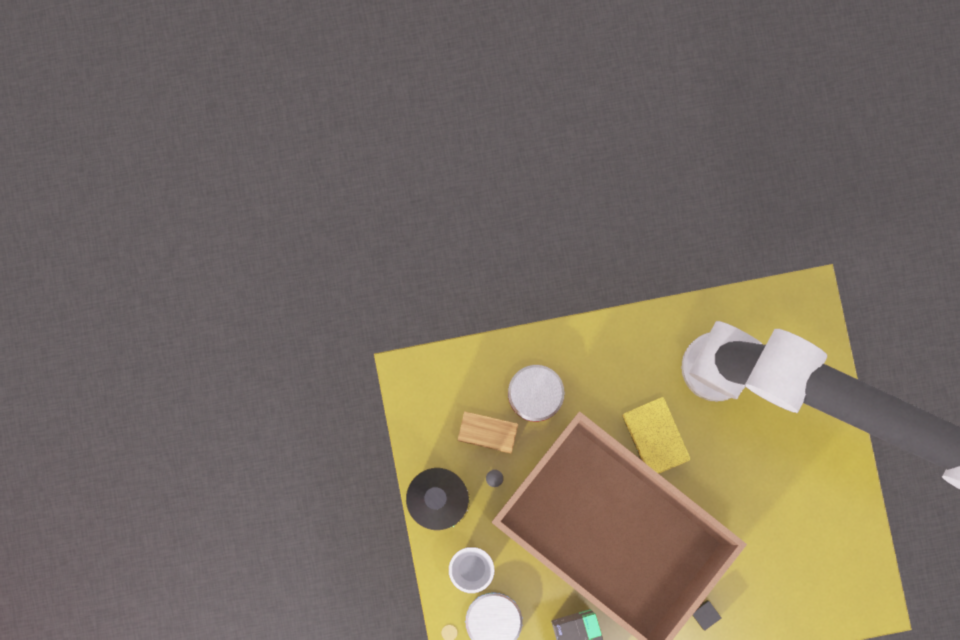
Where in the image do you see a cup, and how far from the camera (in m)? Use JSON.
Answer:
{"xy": [471, 570], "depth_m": 2.952}

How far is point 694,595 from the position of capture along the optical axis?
278.5cm

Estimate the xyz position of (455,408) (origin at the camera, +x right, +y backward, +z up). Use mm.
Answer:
(-37, -2981, -135)

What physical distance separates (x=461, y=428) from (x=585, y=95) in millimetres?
1068

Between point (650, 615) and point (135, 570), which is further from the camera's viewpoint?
point (135, 570)

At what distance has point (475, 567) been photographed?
295.2 cm

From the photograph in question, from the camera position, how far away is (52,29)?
149.94 inches

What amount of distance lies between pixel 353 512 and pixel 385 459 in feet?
0.385

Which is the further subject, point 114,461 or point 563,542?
point 114,461

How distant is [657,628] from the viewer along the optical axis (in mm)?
2904

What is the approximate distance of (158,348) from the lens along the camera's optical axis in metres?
3.744

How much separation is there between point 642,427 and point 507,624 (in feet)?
1.178

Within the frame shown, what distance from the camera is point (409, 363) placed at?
9.803ft

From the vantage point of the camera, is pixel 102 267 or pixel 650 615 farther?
pixel 102 267

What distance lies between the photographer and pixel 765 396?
264.9cm

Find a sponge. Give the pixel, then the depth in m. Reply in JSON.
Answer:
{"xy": [656, 436], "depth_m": 2.948}

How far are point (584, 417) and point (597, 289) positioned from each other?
3.332 ft

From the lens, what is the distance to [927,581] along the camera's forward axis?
369.2 centimetres

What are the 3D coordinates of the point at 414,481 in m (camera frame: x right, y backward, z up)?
(-0.092, -2.730, -0.226)
